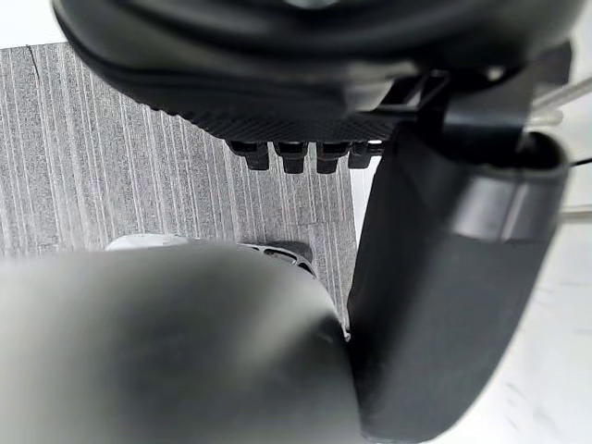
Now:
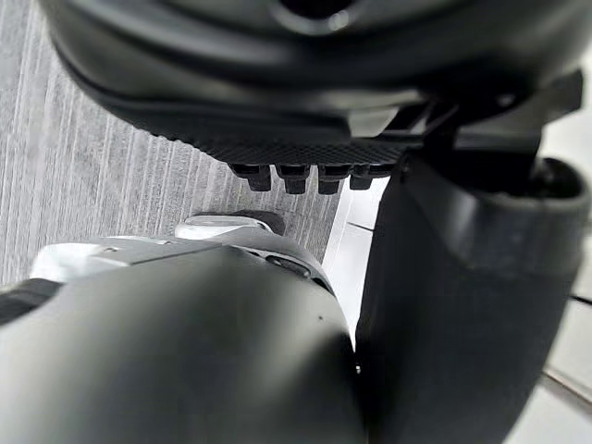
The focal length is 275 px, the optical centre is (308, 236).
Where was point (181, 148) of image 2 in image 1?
[202, 202]
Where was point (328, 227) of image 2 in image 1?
[351, 224]
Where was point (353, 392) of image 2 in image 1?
on the gripper
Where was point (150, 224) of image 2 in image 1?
hidden
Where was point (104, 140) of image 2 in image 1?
[137, 219]
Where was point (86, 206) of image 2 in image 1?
hidden
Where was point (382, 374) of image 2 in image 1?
on the gripper
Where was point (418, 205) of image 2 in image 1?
on the gripper
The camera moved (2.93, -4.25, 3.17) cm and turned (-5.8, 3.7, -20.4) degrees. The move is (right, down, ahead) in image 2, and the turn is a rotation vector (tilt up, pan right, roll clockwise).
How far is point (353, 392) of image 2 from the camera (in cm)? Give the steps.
Same point in image 1: it moves with the camera, so can't triangulate
Estimated depth ~ 7.0 cm
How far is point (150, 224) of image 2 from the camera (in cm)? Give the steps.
Same point in image 1: hidden, so can't triangulate
Estimated depth ~ 55.6 cm
